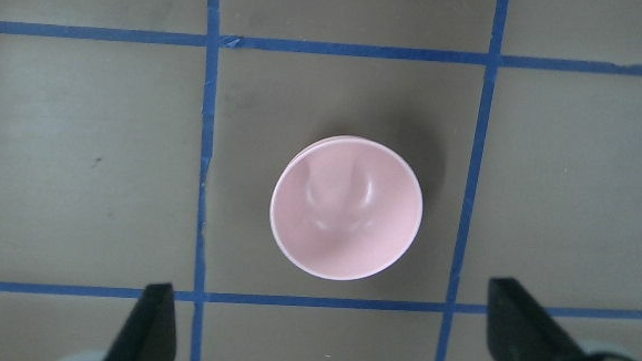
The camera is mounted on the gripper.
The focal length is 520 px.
1. How far forward, along the gripper's axis, is the bowl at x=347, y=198 from the tips of the jaws (centimeters)?
~29.2 cm
2. Left/right offset of the bowl with respect to the end effector (centimeters)?
Right: 3.7 cm
